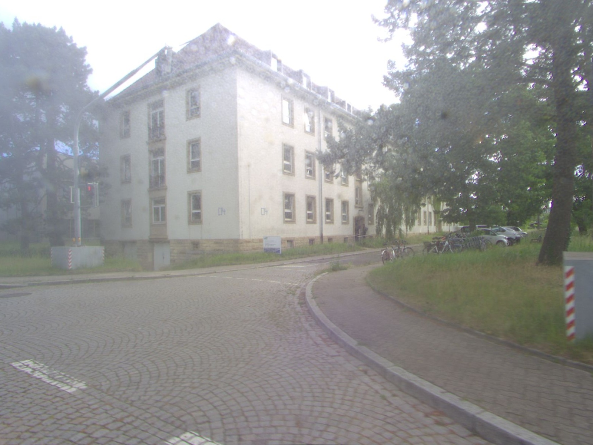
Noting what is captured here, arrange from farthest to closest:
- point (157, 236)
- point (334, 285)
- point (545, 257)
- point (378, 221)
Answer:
1. point (378, 221)
2. point (157, 236)
3. point (545, 257)
4. point (334, 285)

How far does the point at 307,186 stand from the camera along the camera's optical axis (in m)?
29.3

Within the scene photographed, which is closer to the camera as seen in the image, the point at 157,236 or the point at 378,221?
the point at 157,236

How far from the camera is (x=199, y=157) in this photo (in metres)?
25.4

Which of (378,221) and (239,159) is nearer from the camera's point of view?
(239,159)

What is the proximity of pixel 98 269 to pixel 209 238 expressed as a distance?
9.81m

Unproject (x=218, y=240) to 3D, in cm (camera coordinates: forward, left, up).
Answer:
(2402, 508, -114)

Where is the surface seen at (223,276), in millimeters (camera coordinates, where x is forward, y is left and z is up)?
(13031, 2577, -1836)

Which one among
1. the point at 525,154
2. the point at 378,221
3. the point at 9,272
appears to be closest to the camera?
the point at 9,272

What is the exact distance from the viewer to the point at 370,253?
25.0 meters

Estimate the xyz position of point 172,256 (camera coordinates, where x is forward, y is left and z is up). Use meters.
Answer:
(26.81, 8.98, -2.36)

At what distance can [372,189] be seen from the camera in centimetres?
3765

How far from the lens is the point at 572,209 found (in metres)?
10.7

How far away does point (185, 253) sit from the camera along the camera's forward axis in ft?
85.4

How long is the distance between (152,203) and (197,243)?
18.6ft

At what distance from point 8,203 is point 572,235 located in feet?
97.6

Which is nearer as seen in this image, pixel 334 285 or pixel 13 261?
pixel 334 285

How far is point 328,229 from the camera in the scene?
3179 cm

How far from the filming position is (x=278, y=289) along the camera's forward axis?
32.8ft

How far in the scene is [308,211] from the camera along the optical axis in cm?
2945

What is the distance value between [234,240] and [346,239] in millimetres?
14494

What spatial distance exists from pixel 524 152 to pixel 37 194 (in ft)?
101

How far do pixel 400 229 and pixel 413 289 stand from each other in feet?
106
